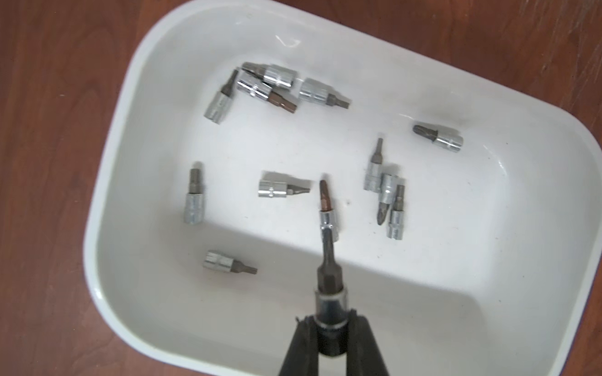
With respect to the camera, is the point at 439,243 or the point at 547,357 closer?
the point at 547,357

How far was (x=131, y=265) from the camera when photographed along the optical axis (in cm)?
17.7

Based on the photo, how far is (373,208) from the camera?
211 millimetres

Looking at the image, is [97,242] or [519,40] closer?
[97,242]

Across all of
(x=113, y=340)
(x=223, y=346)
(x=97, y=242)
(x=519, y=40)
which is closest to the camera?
(x=97, y=242)

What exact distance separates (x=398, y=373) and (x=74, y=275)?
0.213m

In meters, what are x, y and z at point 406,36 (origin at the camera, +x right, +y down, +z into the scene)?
(0.072, -0.097, 0.196)

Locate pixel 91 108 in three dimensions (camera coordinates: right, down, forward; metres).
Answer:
(-0.129, -0.047, 0.205)

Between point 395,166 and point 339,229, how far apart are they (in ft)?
0.184

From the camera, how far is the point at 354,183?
209mm

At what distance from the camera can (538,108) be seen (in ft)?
0.482

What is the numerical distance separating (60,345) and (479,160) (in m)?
0.306

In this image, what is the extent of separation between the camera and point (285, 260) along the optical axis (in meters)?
0.217

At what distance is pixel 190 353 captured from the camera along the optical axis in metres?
0.160

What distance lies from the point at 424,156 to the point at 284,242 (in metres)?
0.112

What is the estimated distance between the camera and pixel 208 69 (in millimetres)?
189

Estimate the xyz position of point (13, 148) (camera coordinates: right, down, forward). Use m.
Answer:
(-0.176, -0.024, 0.209)

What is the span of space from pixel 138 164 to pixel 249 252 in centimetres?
8.6

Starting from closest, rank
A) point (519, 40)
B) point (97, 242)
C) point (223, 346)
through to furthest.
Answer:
point (97, 242)
point (223, 346)
point (519, 40)

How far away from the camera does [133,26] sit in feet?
0.646

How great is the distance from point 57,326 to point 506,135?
31.3 centimetres

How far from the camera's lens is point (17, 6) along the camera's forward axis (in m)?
0.196
